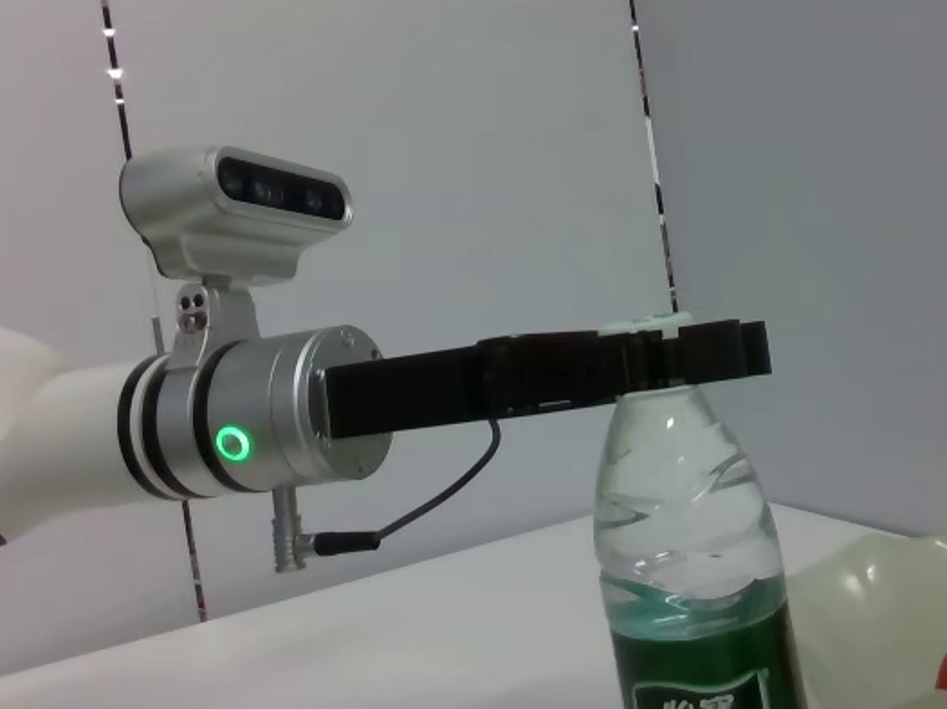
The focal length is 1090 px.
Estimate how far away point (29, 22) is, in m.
0.740
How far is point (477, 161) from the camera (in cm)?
86.6
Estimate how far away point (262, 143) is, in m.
0.800
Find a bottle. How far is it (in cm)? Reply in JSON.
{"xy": [686, 533], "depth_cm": 34.8}
